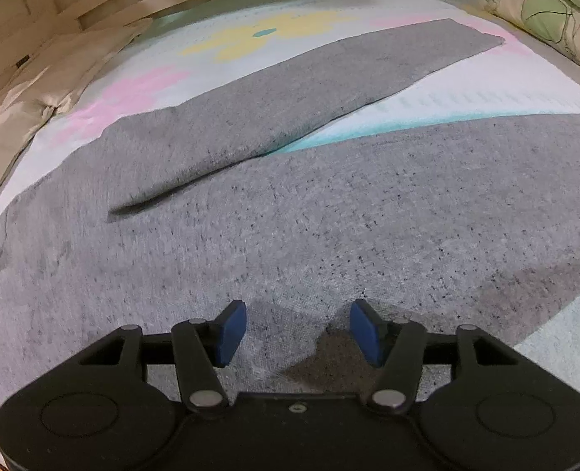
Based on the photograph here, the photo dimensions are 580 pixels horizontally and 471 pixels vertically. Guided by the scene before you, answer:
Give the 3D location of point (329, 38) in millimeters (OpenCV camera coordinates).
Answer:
(65, -340, 453)

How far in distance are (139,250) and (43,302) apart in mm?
101

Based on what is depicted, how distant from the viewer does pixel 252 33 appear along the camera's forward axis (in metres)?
0.549

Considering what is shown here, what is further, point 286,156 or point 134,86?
point 134,86

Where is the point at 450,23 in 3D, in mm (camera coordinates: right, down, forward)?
(317, -428, 448)

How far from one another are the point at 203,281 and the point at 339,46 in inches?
16.22

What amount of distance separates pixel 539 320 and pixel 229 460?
17.5 cm

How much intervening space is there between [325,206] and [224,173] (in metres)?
0.092

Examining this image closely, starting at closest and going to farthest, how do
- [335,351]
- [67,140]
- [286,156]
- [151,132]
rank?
[335,351]
[286,156]
[151,132]
[67,140]

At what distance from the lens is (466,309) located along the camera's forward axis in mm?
145

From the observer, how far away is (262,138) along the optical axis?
0.894 ft

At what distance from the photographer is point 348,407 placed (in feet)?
0.190

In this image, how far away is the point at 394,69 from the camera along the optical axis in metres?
0.338

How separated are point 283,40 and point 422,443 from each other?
1.920 ft

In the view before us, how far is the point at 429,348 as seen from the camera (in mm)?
87

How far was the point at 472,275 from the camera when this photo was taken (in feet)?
0.513

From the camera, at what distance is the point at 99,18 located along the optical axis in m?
0.864

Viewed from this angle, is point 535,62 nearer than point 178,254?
No

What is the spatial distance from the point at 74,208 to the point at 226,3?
1011mm

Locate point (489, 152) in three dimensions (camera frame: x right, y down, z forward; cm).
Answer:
(16.9, -7.1, 21.7)

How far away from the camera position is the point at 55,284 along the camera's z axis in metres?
0.197

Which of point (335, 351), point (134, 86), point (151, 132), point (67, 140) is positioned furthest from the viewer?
point (134, 86)

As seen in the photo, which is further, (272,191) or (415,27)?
(415,27)
